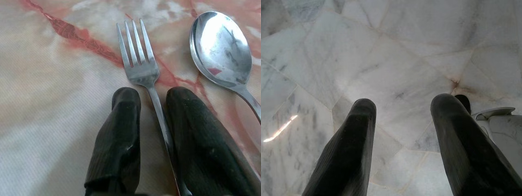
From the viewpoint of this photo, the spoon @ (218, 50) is 11.8 cm away.
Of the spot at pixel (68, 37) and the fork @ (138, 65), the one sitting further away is the spot at pixel (68, 37).
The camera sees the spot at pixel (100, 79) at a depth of 12.0 cm.
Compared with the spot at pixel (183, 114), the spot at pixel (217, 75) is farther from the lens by 3.7 cm.
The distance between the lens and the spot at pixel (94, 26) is 14.9 cm.
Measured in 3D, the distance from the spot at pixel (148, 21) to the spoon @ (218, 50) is 6.7 cm.
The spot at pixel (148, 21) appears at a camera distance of 15.0 cm.
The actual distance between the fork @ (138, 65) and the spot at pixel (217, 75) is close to 5.6 cm.
